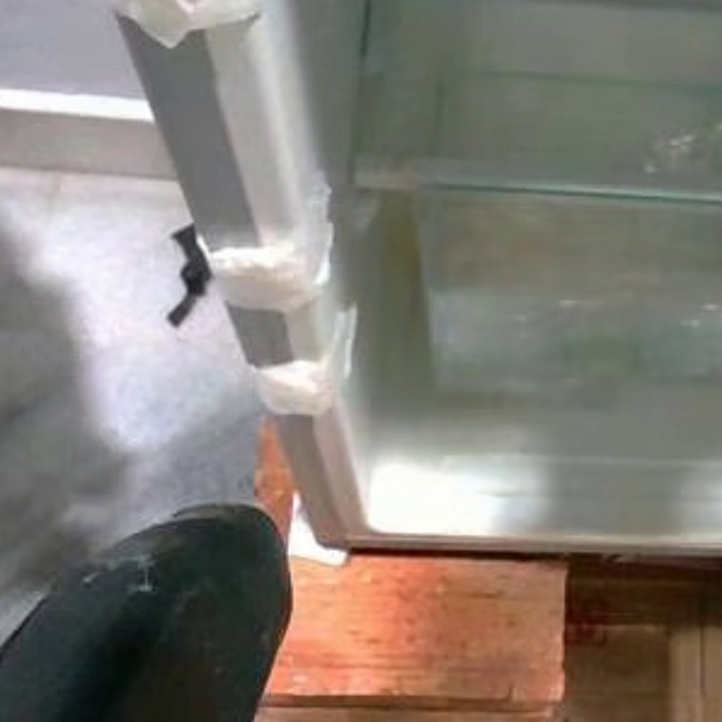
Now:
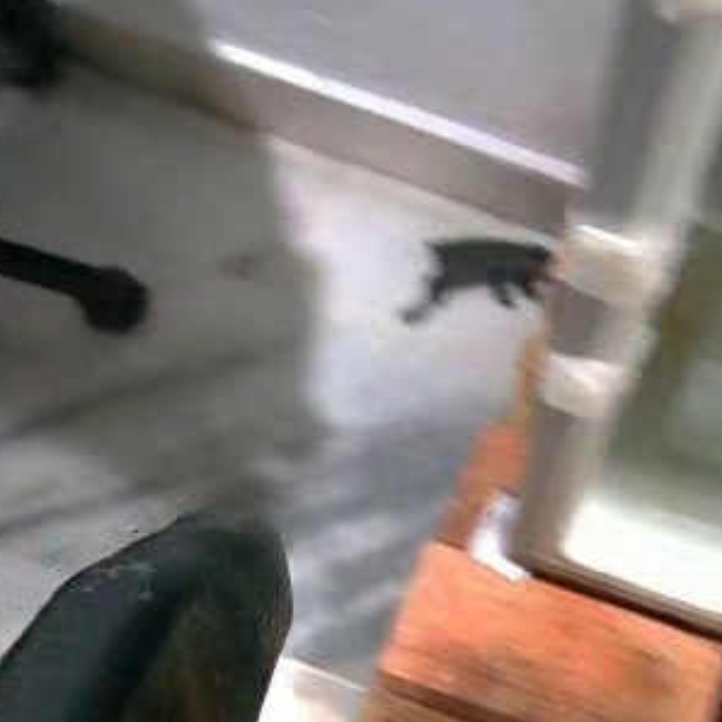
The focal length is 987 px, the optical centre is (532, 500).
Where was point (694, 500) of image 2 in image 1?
[486, 433]
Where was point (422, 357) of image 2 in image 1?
[202, 353]
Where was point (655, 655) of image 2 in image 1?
[493, 592]
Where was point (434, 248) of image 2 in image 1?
[181, 237]
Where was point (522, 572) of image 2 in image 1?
[343, 555]
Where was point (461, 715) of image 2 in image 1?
[333, 705]
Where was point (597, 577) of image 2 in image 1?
[412, 539]
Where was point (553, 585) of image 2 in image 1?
[378, 556]
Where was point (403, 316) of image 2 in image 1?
[169, 317]
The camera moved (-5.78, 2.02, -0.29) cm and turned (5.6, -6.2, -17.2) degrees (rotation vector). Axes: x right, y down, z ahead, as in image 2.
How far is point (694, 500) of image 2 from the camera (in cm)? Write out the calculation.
Same point in image 1: (486, 433)
Lens distortion: small
With the camera's turn undone = (486, 433) rotated by (-5.6, 6.2, 17.2) degrees = (599, 534)
Disparity in x = 599 − 694 = -95 px
Pixels from centre = 599 − 532 = 67 px
Depth = (focal length × move right − pixels from centre × move ahead) ÷ disparity = (987 × (-5.78) − 67 × (-0.29)) ÷ (-95) = (-5704.86 − (-19.43)) ÷ (-95) = -5685.43 ÷ (-95) = 59.8 cm
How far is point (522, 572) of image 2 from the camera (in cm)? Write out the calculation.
Same point in image 1: (343, 555)
Lens distortion: small
With the camera's turn undone = (343, 555) rotated by (-5.6, 6.2, 17.2) degrees = (427, 607)
Disparity in x = 427 − 522 = -95 px
Pixels from centre = 427 − 532 = -105 px
Depth = (focal length × move right − pixels from centre × move ahead) ÷ disparity = (987 × (-5.78) − (-105) × (-0.29)) ÷ (-95) = (-5704.86 − 30.45) ÷ (-95) = -5735.31 ÷ (-95) = 60.4 cm
